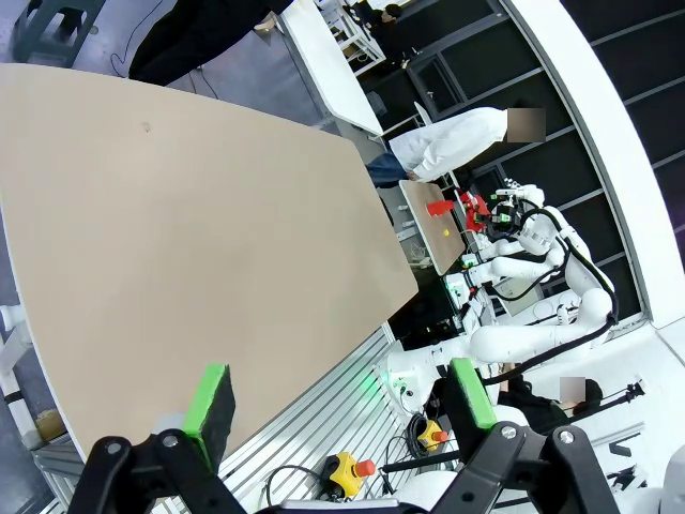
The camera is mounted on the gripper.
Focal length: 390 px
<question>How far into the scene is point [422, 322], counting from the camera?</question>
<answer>2418 mm</answer>
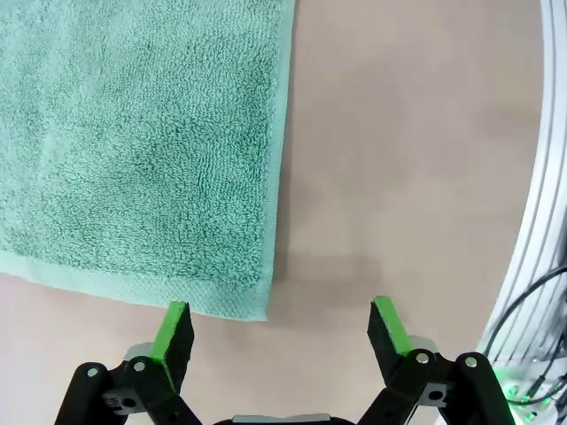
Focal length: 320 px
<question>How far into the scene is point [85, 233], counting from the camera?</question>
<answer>159 mm</answer>
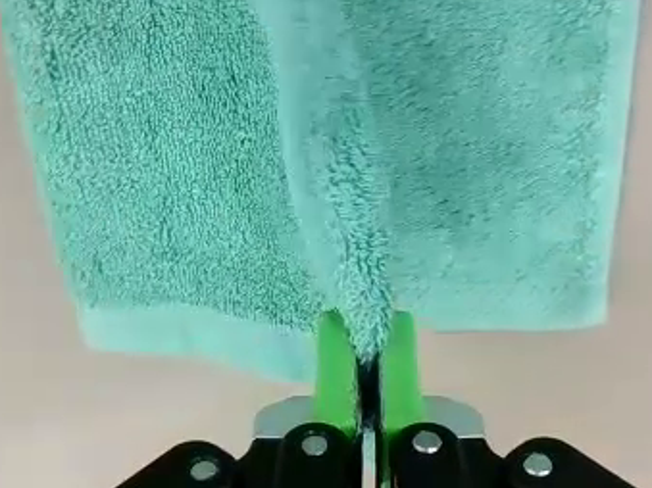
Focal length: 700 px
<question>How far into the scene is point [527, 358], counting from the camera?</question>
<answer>231 mm</answer>
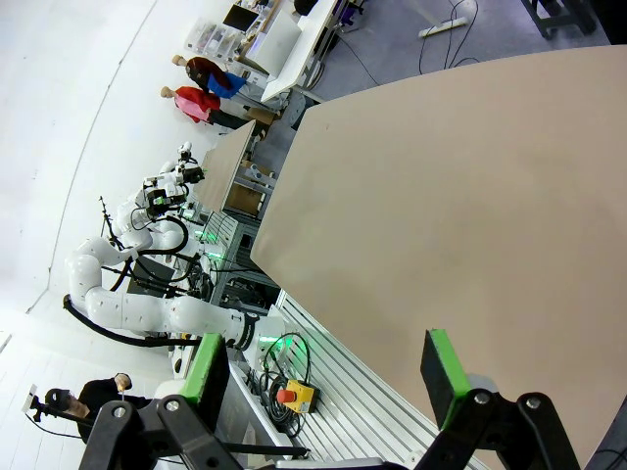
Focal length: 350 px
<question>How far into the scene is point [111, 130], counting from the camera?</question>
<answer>4632 mm</answer>
